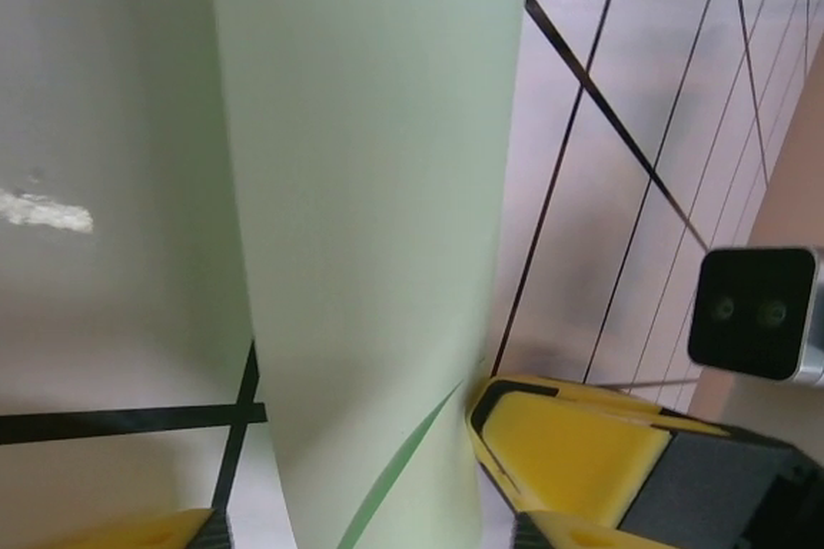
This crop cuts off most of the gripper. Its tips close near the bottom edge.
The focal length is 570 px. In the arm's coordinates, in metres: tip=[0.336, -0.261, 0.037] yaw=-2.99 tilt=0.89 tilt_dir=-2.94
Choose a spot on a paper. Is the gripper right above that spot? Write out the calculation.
Paper: pixel (368, 93)
Going straight down, the gripper lands at: (264, 470)
Offset right in the image: about 0.027 m
Offset up in the image: about 0.067 m
Image right, in the arm's axes = (cos(yaw), sin(yaw)) = (cos(-2.99), sin(-2.99)) = (-0.989, -0.151)
Image up, in the arm's axes = (-sin(yaw), cos(yaw)) = (0.151, -0.989)
Move = offset right * image right + offset up * image up = 0.027 * (-0.989, -0.151) + 0.067 * (0.151, -0.989) = (-0.017, -0.070) m
Target = tip + move = (0.336, -0.261) + (-0.017, -0.070) = (0.319, -0.331) m
Distance to move = sqrt((-0.017)^2 + (-0.070)^2) = 0.072 m
Lined up (within 0.02 m)? 0.072 >= 0.02, so no
